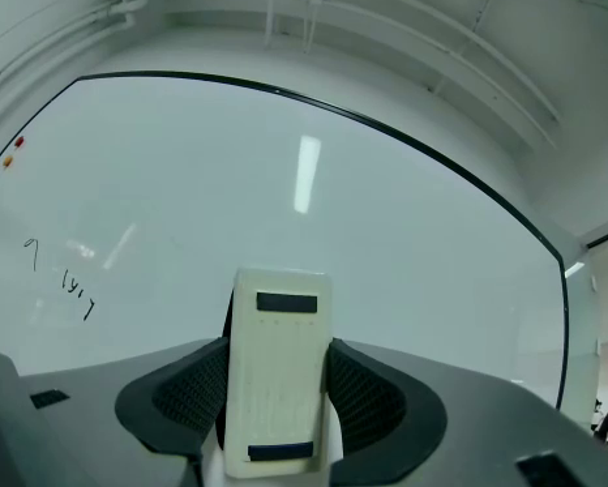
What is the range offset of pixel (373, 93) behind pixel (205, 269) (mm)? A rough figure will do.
around 934mm
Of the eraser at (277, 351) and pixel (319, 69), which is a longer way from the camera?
pixel (319, 69)
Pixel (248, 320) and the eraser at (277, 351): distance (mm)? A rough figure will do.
around 21mm
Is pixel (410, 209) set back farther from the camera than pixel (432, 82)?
nope
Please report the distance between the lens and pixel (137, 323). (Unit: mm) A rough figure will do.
around 102mm
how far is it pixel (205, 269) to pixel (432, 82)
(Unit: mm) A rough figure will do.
around 2172mm
